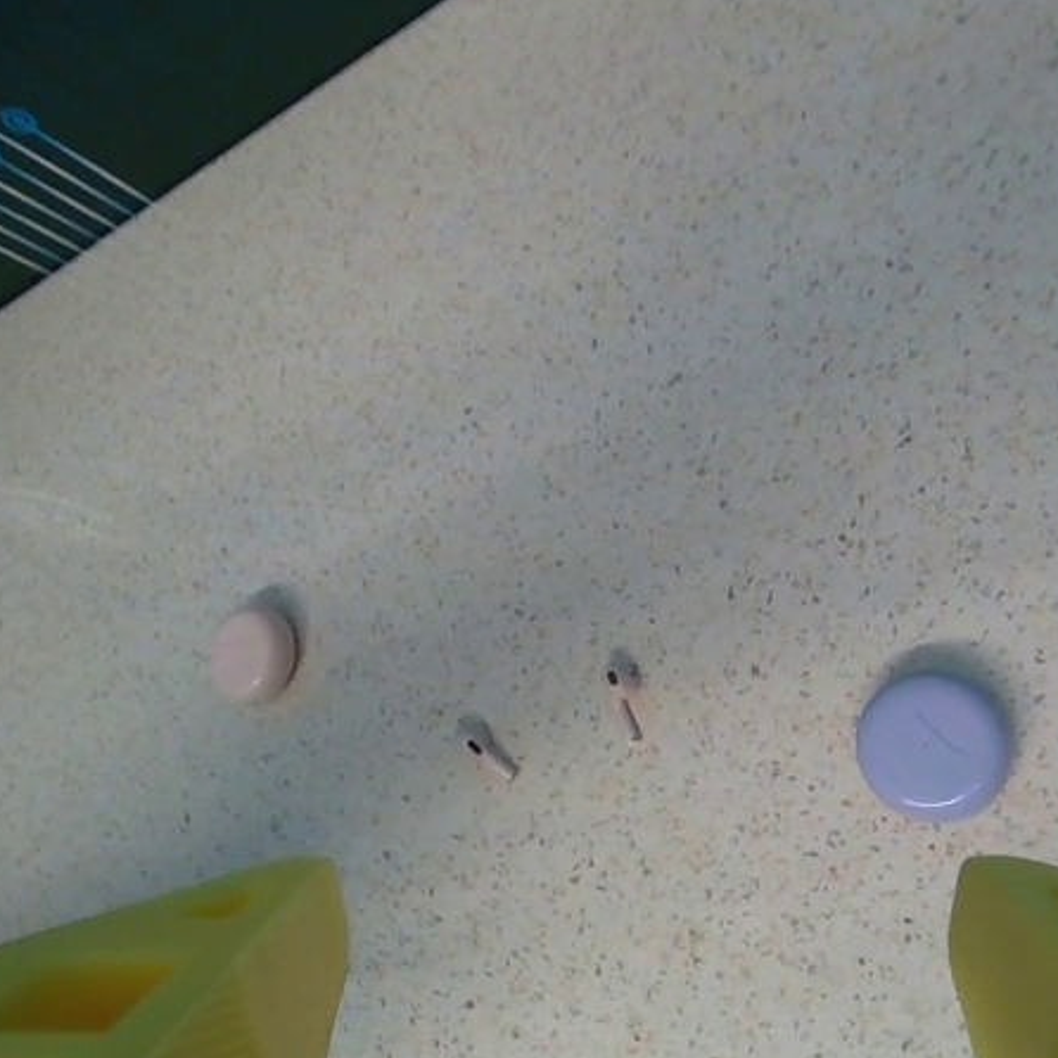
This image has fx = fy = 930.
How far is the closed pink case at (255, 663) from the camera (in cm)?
45.0
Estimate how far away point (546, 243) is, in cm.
44.5
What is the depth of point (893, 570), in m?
0.335
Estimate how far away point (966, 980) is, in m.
0.091
